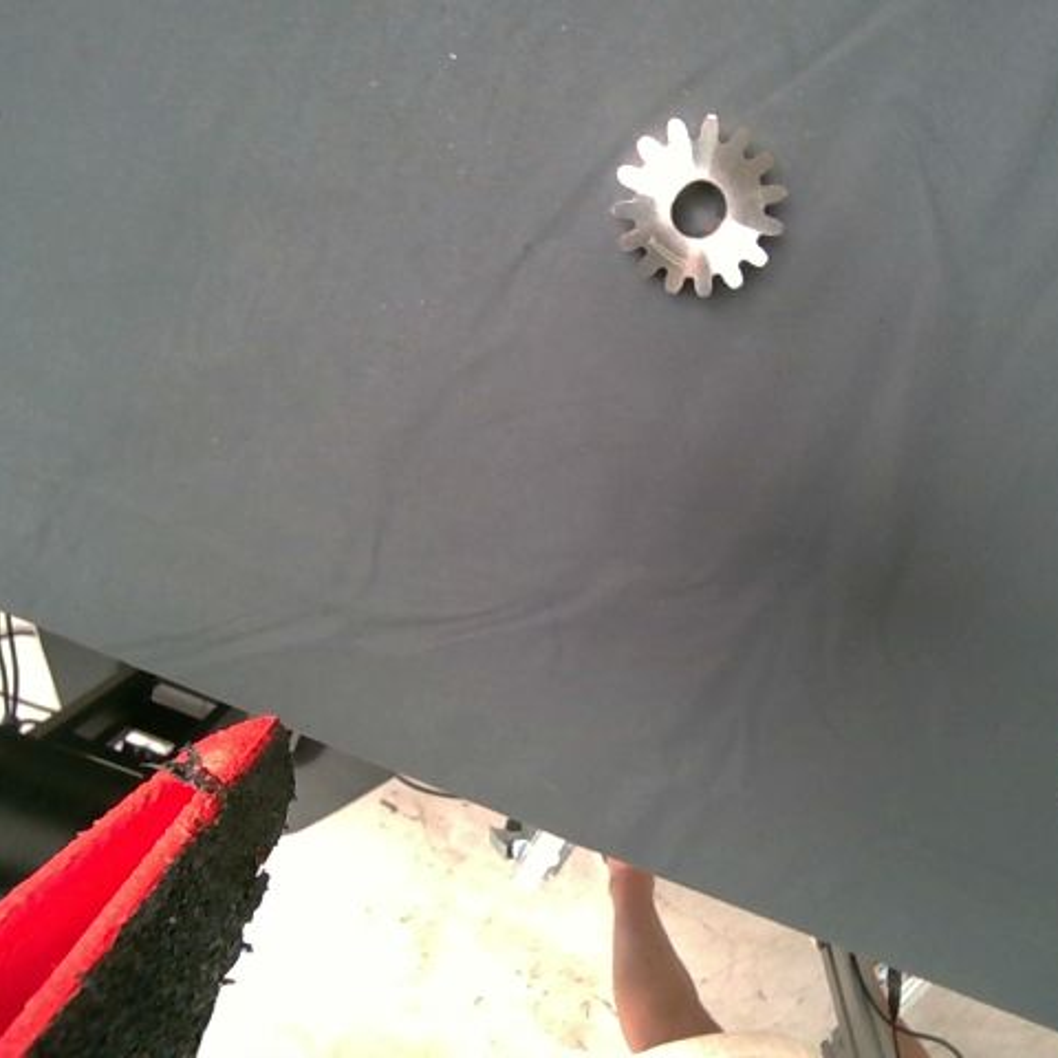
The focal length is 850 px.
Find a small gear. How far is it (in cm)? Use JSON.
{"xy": [673, 166], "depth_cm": 26.6}
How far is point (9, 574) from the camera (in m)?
0.33
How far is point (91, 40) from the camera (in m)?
0.26
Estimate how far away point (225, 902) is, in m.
0.08
